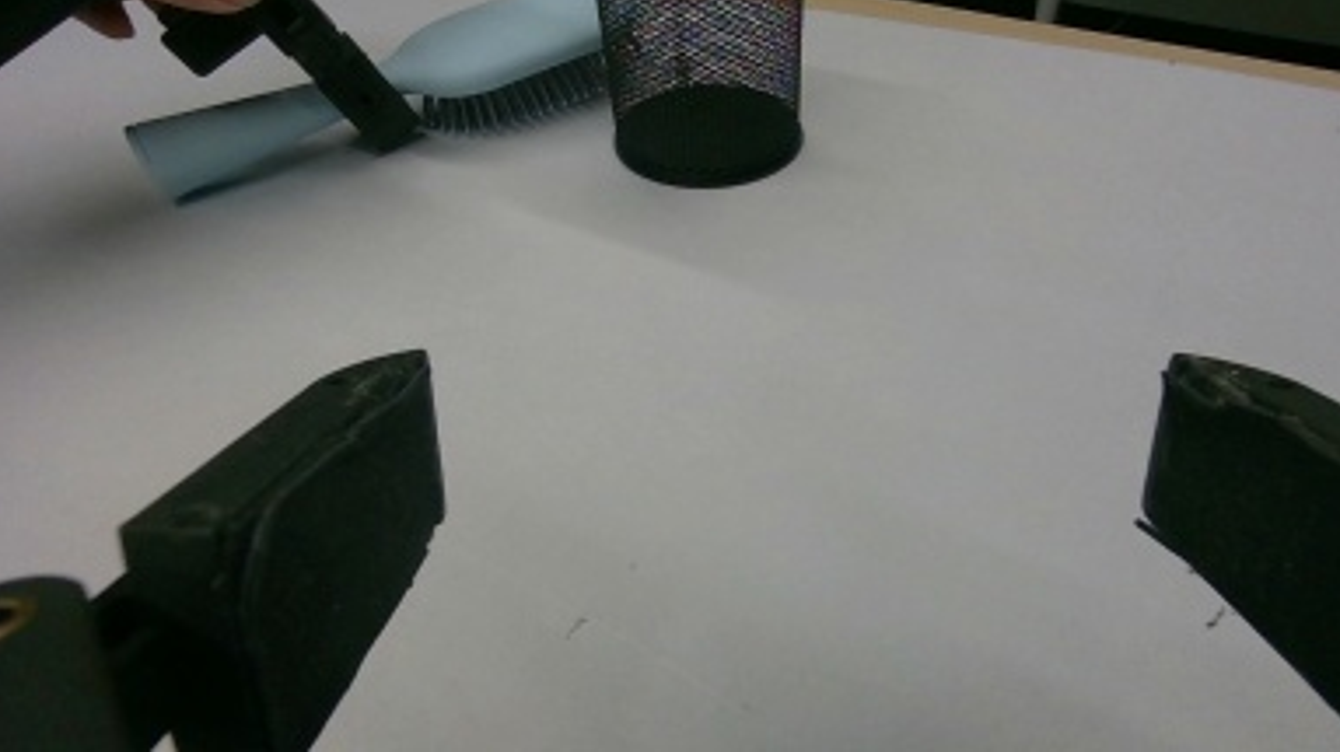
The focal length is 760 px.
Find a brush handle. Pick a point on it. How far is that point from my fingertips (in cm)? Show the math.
Where the fingertips would meet: pixel (782, 374), depth ≈ 11.2 cm
Brush handle: pixel (197, 148), depth ≈ 30.0 cm
Ahead = object depth - fingertip depth = 30.0 - 11.2 = 18.8 cm
Right of the fingertips ≈ -21.7 cm
Down from the fingertips ≈ -7.9 cm
Total distance = √(ahead² + right² + down²) = √(18.8² + (-21.7)² + (-7.9)²) = 29.8 cm
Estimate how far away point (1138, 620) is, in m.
0.17
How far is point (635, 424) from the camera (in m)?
0.22
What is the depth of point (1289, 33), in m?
1.39
